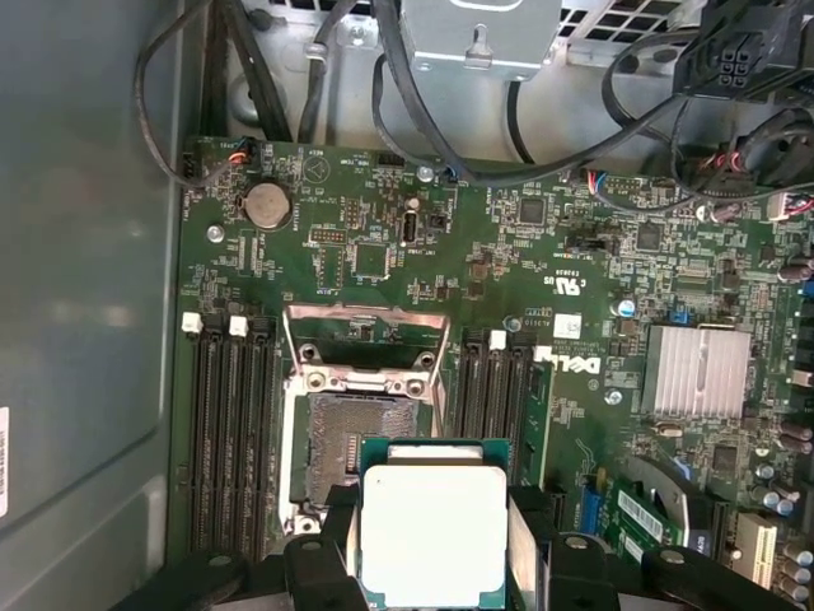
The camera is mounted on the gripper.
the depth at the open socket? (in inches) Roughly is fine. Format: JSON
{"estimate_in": 9}

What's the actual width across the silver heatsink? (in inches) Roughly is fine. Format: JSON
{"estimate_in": 2}

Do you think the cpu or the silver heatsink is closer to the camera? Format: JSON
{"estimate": "cpu"}

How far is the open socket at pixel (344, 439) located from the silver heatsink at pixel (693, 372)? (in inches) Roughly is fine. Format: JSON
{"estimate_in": 7}

